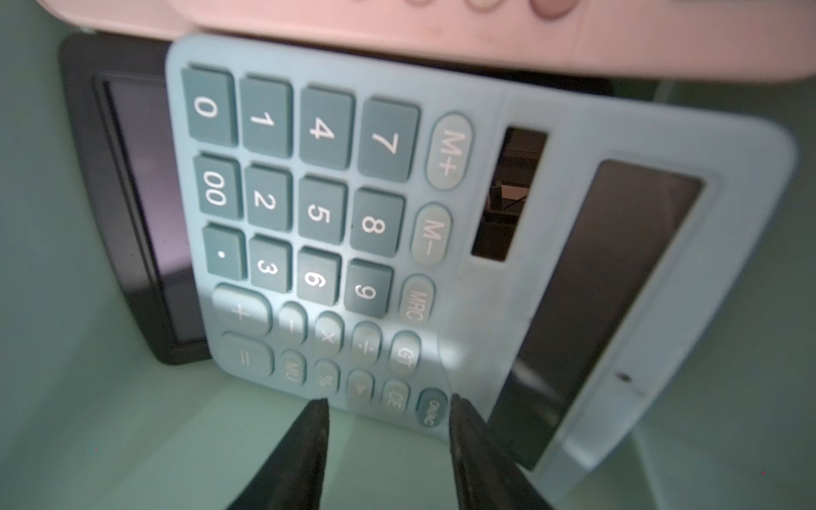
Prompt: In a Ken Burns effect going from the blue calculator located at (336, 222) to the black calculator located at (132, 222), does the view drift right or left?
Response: left

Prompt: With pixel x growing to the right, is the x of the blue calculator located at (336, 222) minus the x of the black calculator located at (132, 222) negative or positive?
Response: positive

